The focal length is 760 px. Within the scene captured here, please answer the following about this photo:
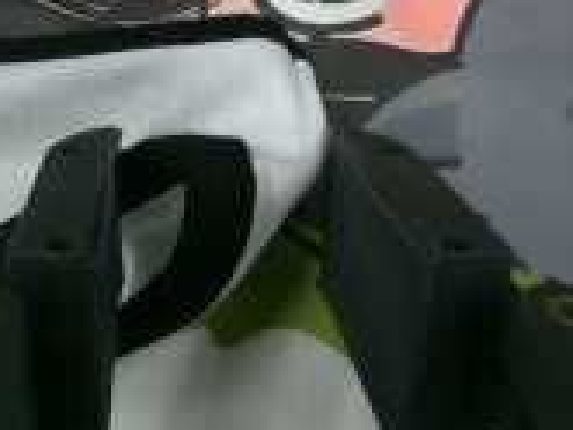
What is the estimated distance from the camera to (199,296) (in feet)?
0.32

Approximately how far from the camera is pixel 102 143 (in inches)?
3.63

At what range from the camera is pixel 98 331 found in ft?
0.24

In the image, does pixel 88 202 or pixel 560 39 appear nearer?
pixel 88 202

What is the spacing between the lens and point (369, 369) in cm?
8.5

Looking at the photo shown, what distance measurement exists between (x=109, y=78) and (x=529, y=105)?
0.217ft

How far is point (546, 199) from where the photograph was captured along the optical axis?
0.394ft

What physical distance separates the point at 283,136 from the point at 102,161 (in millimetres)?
23

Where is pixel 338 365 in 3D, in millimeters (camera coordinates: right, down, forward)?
(7, 21, 114)

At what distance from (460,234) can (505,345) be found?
0.034 ft

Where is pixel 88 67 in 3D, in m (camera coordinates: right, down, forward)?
(-0.028, -0.021, 0.103)

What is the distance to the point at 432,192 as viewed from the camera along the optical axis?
0.272 feet

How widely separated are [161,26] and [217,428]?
6.0 cm

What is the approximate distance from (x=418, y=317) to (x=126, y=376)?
0.04 meters

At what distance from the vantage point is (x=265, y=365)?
11.4 cm

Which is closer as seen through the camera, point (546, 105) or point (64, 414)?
point (64, 414)

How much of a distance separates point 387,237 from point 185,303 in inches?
1.16

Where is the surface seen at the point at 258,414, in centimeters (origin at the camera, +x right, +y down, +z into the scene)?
(-0.5, 2.8, 11.2)

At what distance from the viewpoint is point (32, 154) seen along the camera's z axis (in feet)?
0.34

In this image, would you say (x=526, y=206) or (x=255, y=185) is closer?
(x=255, y=185)

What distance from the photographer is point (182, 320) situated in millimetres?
99
